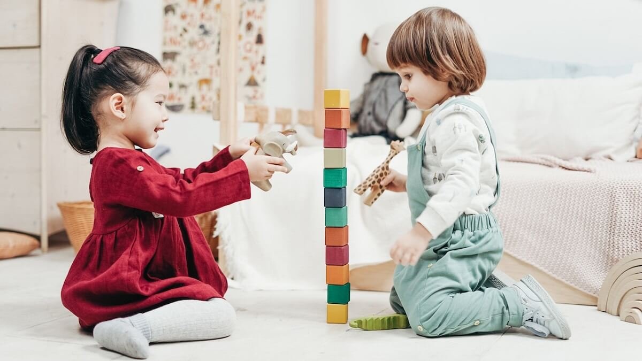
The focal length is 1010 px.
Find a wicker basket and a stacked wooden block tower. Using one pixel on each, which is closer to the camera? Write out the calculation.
Wicker basket: at (86, 223), depth ≈ 284.1 cm
Stacked wooden block tower: at (336, 203), depth ≈ 214.2 cm
Compare the depths: 214.2 < 284.1
Closer to the camera: stacked wooden block tower
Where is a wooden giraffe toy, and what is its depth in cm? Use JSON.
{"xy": [379, 176], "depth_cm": 223.9}
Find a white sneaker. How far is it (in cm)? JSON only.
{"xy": [540, 310], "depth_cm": 201.3}
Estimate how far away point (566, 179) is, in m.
2.348
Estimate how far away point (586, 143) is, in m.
2.665
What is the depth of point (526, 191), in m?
2.380
